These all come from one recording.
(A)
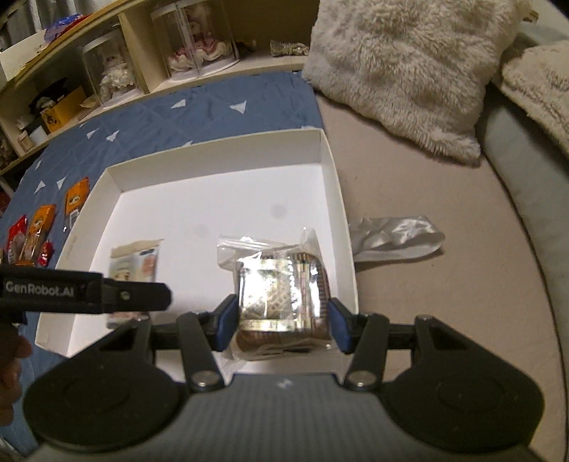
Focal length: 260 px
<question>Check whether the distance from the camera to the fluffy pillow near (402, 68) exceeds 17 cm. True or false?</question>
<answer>true</answer>
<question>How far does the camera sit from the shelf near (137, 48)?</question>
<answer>44 cm</answer>
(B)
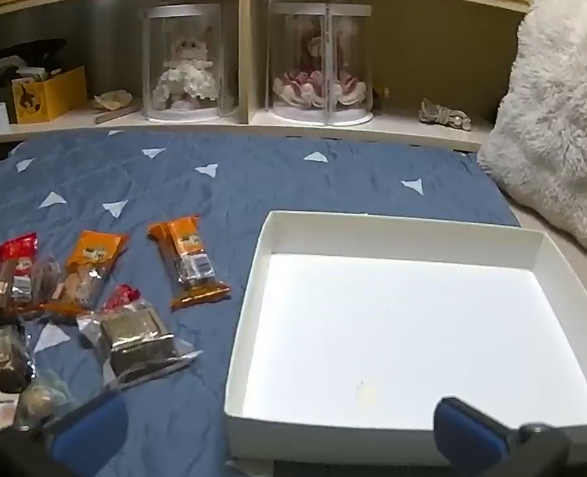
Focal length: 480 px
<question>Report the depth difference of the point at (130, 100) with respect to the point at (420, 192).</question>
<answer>28 cm</answer>
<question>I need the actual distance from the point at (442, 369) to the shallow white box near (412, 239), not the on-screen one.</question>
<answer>17 cm</answer>
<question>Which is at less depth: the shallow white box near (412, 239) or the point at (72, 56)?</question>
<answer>the shallow white box near (412, 239)</answer>
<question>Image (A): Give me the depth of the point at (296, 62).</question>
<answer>51 cm</answer>
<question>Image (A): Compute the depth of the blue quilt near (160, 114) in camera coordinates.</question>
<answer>47 cm</answer>
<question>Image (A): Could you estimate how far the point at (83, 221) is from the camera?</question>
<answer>28 cm</answer>
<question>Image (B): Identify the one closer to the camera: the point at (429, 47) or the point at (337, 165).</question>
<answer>the point at (337, 165)</answer>
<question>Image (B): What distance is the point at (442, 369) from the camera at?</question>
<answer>39 cm</answer>
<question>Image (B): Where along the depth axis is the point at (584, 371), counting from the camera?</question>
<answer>37 cm</answer>
